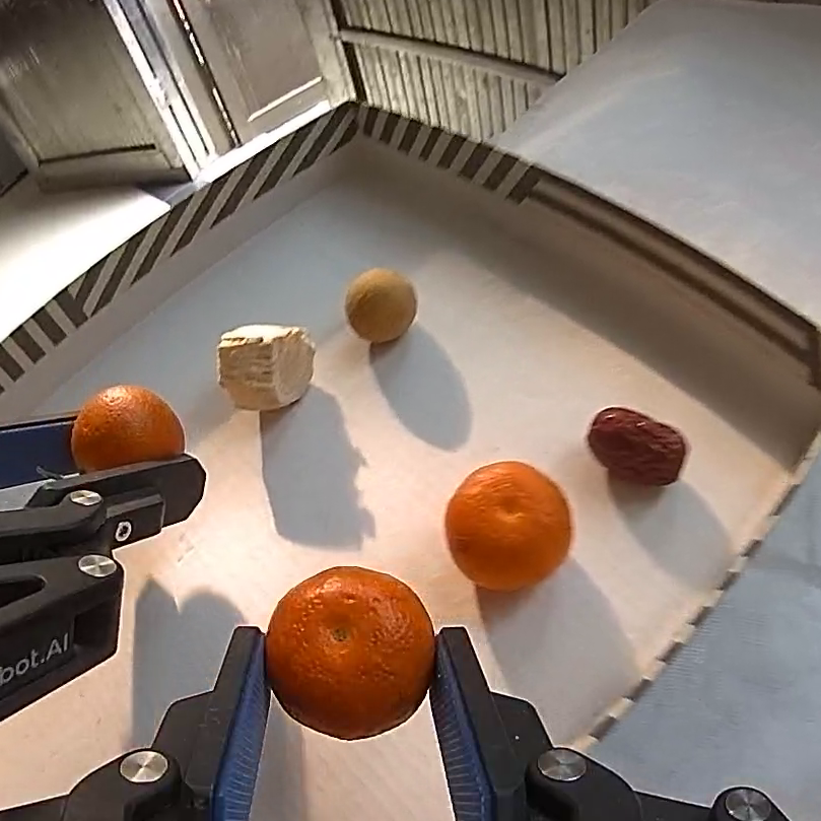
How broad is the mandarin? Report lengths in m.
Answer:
about 0.031 m
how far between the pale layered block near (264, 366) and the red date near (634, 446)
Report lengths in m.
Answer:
about 0.108 m
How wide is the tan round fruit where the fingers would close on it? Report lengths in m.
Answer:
about 0.023 m
